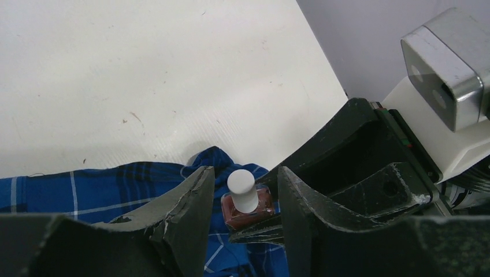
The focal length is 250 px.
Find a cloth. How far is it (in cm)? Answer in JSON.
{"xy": [92, 194], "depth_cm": 25.6}
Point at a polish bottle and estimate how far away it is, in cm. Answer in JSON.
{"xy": [247, 204], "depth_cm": 15.1}
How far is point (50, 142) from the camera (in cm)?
28.3
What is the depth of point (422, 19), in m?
0.521
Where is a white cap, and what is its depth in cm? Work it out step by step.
Location: (240, 179)
Opposite edges: (231, 194), (255, 188)
Size in pixels = sqrt((255 - 231)^2 + (194 - 188)^2) = 25 px
True size: about 1.4 cm
Distance from the camera = focal length * true size / size in pixels = 250 * 1.4 / 25 = 14.0 cm
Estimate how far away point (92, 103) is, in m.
0.315
